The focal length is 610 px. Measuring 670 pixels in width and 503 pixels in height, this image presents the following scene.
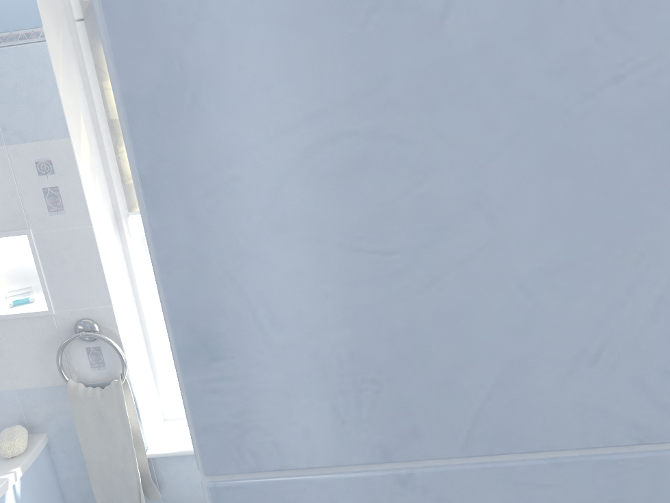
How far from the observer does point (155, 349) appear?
8.76 feet

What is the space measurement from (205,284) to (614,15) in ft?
0.53

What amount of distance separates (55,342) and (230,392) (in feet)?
8.25

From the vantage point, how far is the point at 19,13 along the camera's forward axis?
6.83 ft

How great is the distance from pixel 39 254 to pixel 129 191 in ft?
1.37

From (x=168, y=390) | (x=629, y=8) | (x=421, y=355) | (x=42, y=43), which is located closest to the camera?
(x=629, y=8)

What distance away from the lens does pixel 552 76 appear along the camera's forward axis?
19 cm

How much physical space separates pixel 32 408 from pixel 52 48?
58.2 inches

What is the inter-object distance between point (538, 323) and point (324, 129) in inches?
4.0

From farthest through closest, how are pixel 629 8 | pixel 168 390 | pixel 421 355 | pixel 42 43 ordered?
pixel 168 390 > pixel 42 43 > pixel 421 355 > pixel 629 8

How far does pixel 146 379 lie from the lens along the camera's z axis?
2.66 metres

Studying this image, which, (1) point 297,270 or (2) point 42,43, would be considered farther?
(2) point 42,43

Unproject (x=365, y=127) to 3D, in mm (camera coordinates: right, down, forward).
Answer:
(10, -41, 200)

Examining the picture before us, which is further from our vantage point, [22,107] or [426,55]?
[22,107]

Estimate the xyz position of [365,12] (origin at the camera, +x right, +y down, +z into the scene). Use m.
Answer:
(0.01, -0.07, 0.19)

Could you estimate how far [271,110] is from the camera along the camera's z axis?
200 millimetres

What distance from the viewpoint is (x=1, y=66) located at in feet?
7.02

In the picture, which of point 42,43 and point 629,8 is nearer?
point 629,8

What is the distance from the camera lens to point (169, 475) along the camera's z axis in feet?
8.69

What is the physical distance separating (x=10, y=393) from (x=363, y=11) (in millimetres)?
2823

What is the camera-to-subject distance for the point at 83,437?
253 centimetres

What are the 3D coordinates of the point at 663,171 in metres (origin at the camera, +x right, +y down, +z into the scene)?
(0.11, -0.03, 0.20)

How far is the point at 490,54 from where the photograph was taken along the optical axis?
0.19 metres
